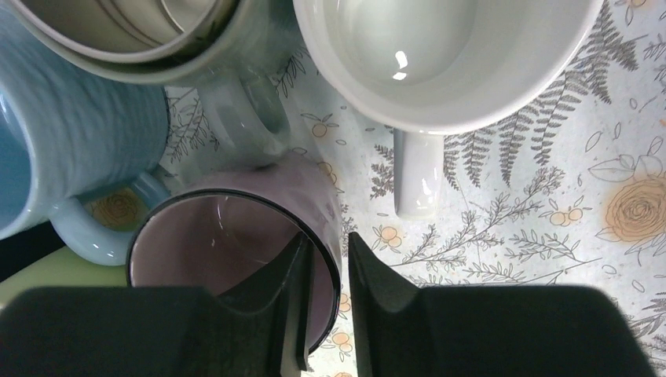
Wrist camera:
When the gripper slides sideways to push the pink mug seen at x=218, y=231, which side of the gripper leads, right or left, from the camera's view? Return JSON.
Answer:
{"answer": "left"}
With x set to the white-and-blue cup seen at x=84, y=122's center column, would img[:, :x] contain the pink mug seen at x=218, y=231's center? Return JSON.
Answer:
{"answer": "no"}
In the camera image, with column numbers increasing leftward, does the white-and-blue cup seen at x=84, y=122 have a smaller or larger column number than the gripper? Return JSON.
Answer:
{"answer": "larger"}
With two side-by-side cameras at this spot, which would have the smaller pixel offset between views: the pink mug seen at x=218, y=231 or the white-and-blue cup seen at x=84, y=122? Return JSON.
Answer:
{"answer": "the pink mug"}
